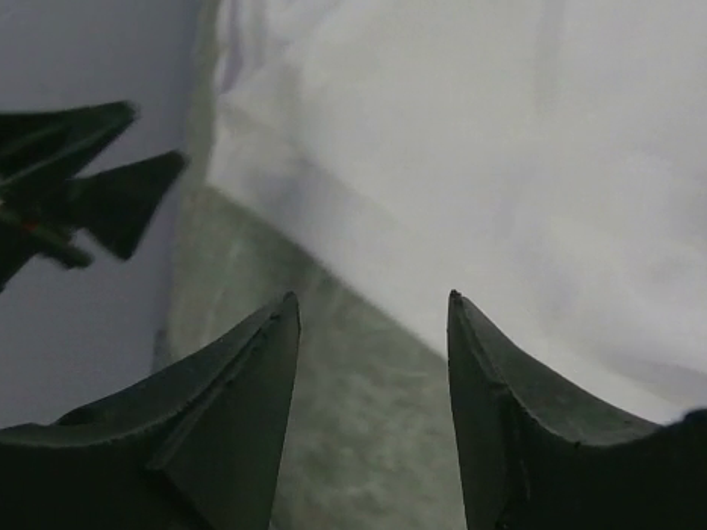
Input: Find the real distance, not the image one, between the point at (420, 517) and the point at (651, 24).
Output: It's about 26.2 cm.
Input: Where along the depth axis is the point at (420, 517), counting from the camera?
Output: I'd estimate 32.4 cm.
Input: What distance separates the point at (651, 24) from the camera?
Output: I'd estimate 20.1 cm.
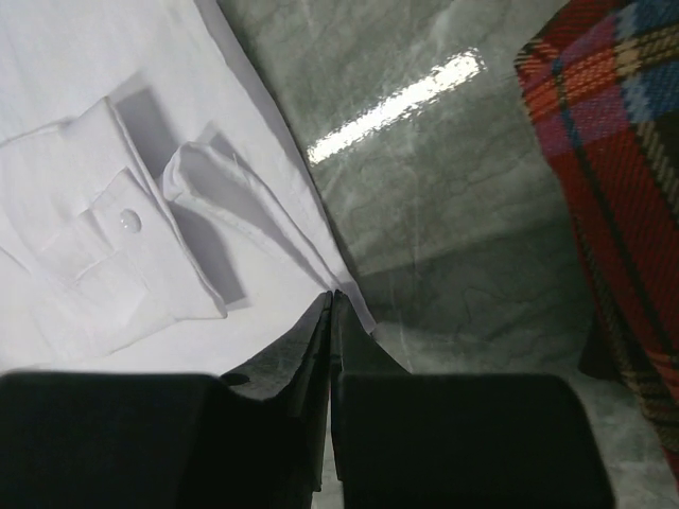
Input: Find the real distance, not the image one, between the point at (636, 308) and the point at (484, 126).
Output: It's about 5.4 cm.
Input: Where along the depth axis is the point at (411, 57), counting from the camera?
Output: I'd estimate 10.6 cm.
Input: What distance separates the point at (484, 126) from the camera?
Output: I'd estimate 10.3 cm.
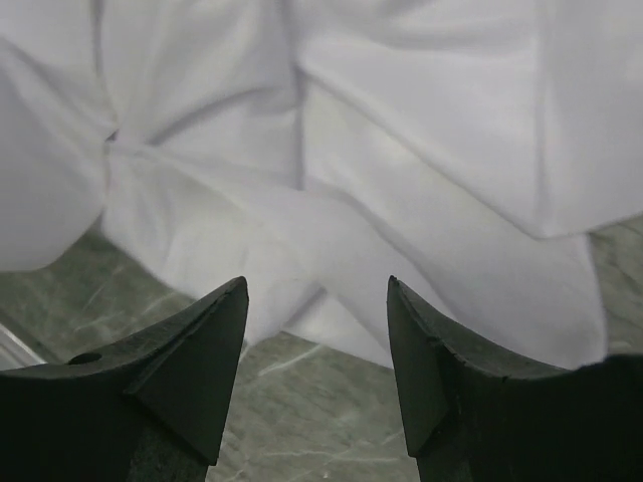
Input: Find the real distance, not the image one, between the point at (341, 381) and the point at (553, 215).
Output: It's about 16.4 cm.
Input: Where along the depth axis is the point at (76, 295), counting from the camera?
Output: I'd estimate 29.9 cm.
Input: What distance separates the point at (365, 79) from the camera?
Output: I'd estimate 23.0 cm.
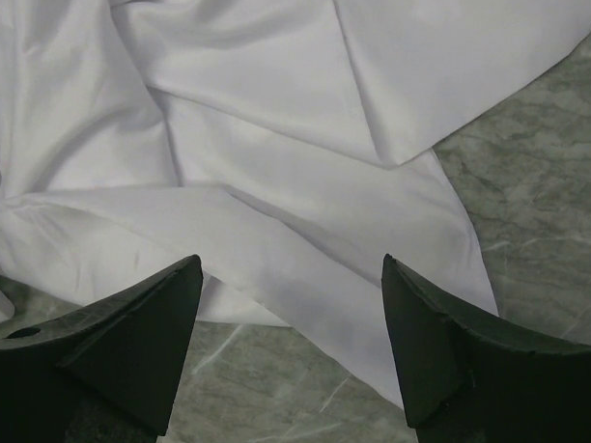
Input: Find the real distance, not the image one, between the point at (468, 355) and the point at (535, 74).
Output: It's about 20.4 cm.
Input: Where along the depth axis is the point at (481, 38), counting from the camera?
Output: I'd estimate 21.5 cm.
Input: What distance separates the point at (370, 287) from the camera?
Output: I'd estimate 22.6 cm.
